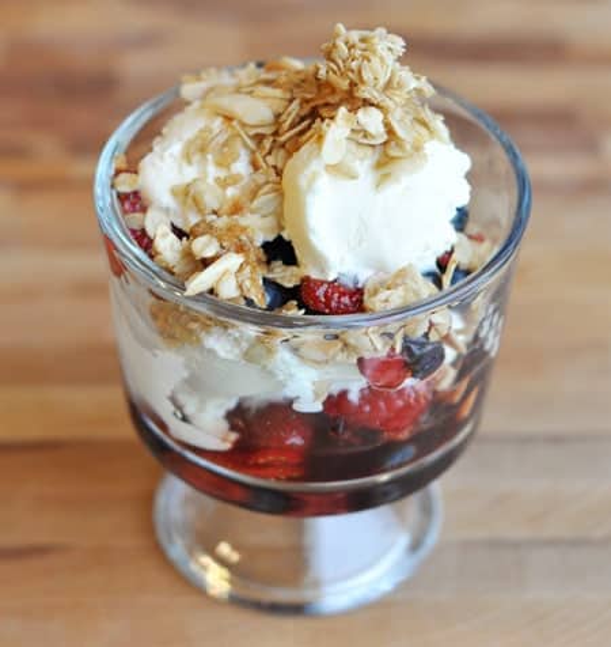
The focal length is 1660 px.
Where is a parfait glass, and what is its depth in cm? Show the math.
Location: (340, 472)
Opposite edges: (213, 594), (450, 93)
Span in the image = √((450 - 213)² + (594 - 93)²) = 554 px
Actual span ≈ 13.7 cm
Depth = focal length · actual span / span in the image = 1660 · 13.7 / 554 = 41.1 cm
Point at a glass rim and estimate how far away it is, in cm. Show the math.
Location: (293, 321)
Opposite edges: (102, 227), (517, 243)
Span in the image = √((517 - 102)² + (243 - 227)²) = 415 px
Actual span ≈ 9.4 cm
Depth = focal length · actual span / span in the image = 1660 · 9.4 / 415 = 37.6 cm
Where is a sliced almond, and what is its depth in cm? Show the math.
Location: (242, 109)
Opposite edges: (205, 99), (274, 117)
Span in the image = √((274 - 205)² + (117 - 99)²) = 71 px
Actual span ≈ 1.7 cm
Depth = focal length · actual span / span in the image = 1660 · 1.7 / 71 = 39.7 cm
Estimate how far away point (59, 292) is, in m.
0.520
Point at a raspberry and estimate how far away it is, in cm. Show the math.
Location: (383, 409)
Opposite edges: (325, 411), (427, 408)
Span in the image = √((427 - 325)² + (411 - 408)²) = 102 px
Actual span ≈ 2.3 cm
Depth = focal length · actual span / span in the image = 1660 · 2.3 / 102 = 37.4 cm
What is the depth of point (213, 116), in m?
0.394
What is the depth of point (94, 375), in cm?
50.1
